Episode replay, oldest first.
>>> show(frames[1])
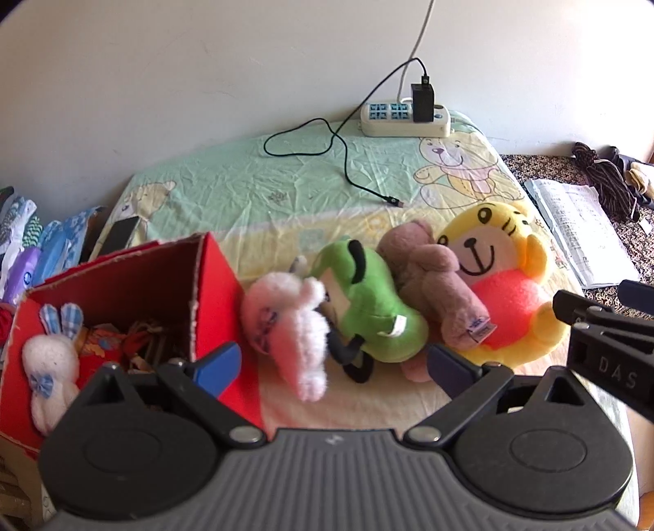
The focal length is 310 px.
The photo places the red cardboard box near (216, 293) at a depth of 22.9 centimeters.
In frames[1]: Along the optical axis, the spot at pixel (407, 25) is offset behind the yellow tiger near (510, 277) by 17.3 centimeters.
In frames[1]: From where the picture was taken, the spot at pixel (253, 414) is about 24.9 centimeters away.
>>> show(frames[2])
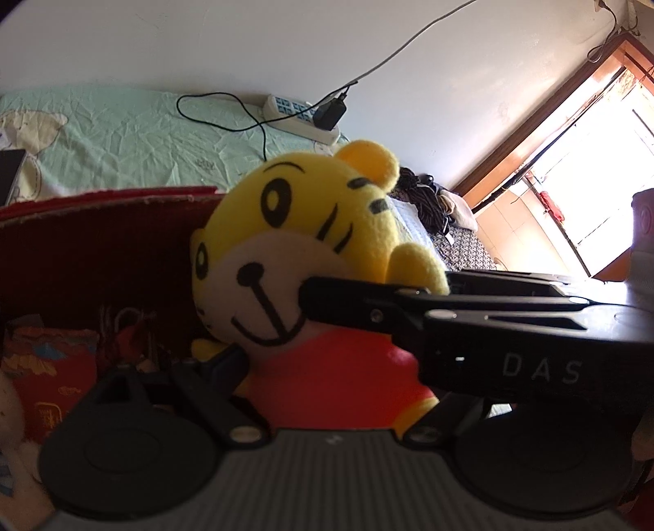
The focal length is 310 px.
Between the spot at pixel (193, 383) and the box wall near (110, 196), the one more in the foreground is the spot at pixel (193, 383).
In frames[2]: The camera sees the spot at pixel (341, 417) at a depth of 11.7 centimeters.
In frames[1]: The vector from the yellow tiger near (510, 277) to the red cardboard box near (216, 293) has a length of 25.2 centimeters.
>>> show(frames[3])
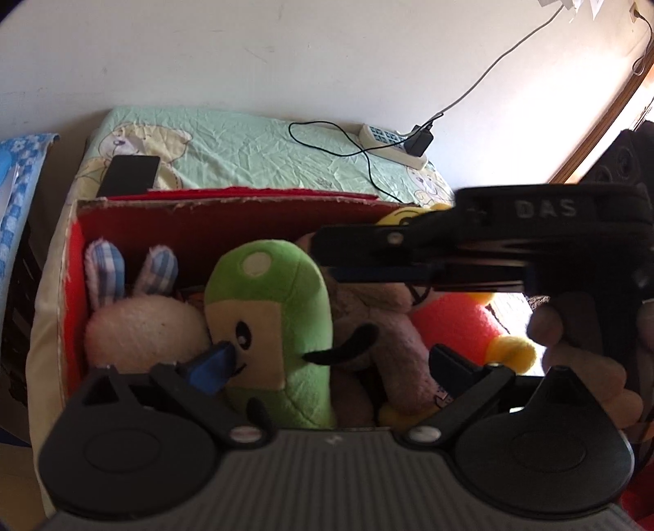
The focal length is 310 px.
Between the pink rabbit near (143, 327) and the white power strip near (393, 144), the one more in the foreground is the pink rabbit.
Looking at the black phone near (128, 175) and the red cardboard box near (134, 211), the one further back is the black phone.
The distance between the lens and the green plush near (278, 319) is 13.0 centimeters.
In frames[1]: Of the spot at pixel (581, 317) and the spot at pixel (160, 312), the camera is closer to the spot at pixel (581, 317).
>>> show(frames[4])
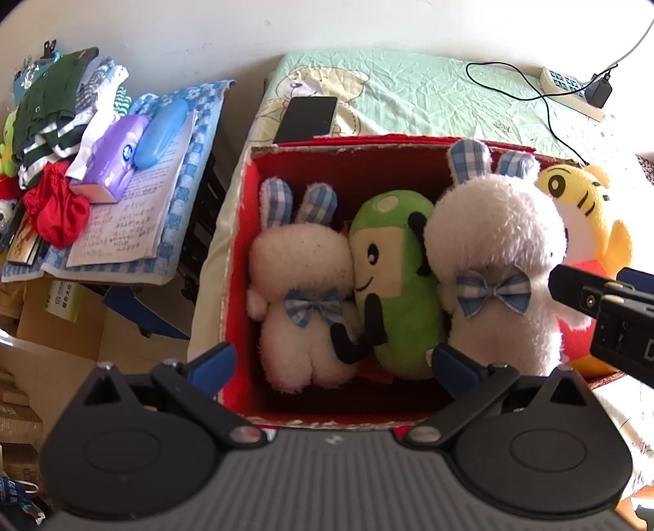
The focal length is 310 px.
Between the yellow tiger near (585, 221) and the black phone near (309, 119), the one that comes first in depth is the yellow tiger.
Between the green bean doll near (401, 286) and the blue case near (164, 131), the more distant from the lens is the blue case.
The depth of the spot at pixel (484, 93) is 42.4 centimeters.
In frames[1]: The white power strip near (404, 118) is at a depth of 49.7 centimeters.
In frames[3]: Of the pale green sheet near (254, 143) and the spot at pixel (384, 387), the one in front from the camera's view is the spot at pixel (384, 387).
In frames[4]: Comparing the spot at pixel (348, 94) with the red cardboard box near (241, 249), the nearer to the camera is the red cardboard box near (241, 249).
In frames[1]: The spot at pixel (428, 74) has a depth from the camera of 50.0 centimeters.
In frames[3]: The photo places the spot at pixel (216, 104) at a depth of 49.3 centimeters.
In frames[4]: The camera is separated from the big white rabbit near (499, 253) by 12.5 centimeters.
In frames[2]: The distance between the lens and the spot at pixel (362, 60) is 56.9 centimeters.
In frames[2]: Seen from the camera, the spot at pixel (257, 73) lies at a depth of 49.2 centimeters.
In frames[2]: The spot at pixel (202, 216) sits 17.7 centimeters from the camera.
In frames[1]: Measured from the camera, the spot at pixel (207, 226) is 43.1 centimeters away.
